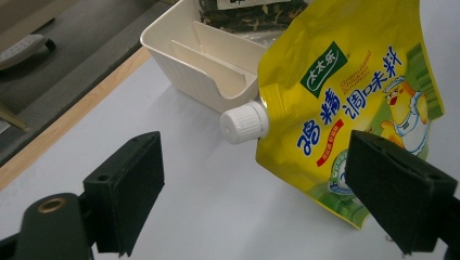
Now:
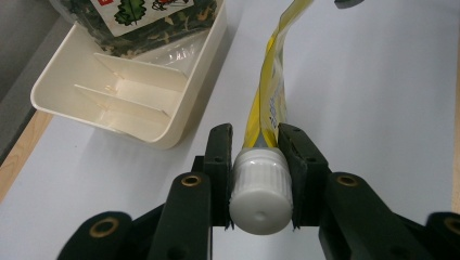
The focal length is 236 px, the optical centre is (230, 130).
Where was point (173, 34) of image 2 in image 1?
[262, 23]
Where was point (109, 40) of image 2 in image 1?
[211, 12]
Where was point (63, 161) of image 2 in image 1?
[134, 105]
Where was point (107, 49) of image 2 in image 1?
[205, 21]
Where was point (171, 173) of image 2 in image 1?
hidden
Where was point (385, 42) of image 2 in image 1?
out of view
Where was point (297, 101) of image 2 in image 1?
hidden
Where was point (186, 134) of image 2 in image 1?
hidden
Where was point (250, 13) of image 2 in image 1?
hidden
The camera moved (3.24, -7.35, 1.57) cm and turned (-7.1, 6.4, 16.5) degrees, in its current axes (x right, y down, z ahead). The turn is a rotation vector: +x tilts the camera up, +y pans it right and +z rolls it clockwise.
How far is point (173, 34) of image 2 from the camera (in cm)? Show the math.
In image 1: (262, 23)
Lens distortion: small
Corrected for the turn = (262, 23) rotated by (7.1, -6.4, -16.5) degrees = (199, -15)
Disparity in y = -15 − 34 = -49 px
Pixels from centre = -15 − 130 = -145 px
Depth = (focal length × move down − pixels from centre × move ahead) / disparity = (236 × (-7.35) − (-145) × 1.57) / (-49) = (-1734.6 − (-227.65)) / (-49) = -1506.95 / (-49) = 30.8 cm
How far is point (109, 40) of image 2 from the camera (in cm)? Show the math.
In image 1: (211, 12)
Lens distortion: small
Corrected for the turn = (211, 12) rotated by (7.1, -6.4, -16.5) degrees = (141, -15)
Disparity in y = -15 − 40 = -55 px
Pixels from centre = -15 − 130 = -145 px
Depth = (focal length × move down − pixels from centre × move ahead) / disparity = (236 × (-7.35) − (-145) × 1.57) / (-55) = (-1734.6 − (-227.65)) / (-55) = -1506.95 / (-55) = 27.4 cm
